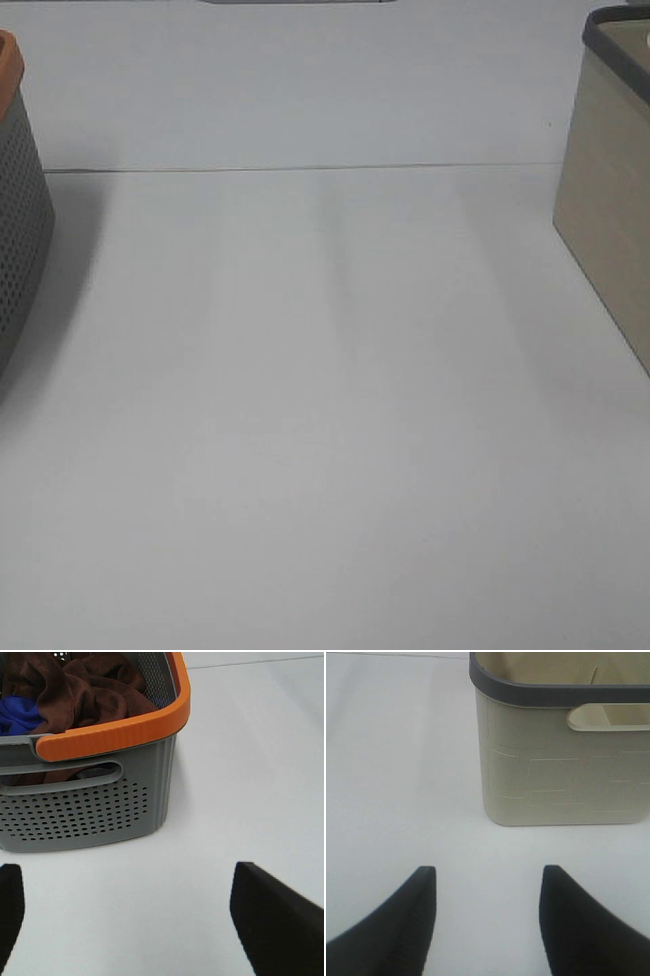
The lateral correction needed for the towel near (81, 692) is to the left.
The lateral correction needed for the blue cloth near (13, 715) is to the left.
The lateral correction needed for the grey basket near (74, 815) is to the left.
Along where the gripper points, the separation between its tips and the grey basket near (74, 815) is 231 millimeters.
The camera is separated from the towel near (81, 692) by 434 millimeters.
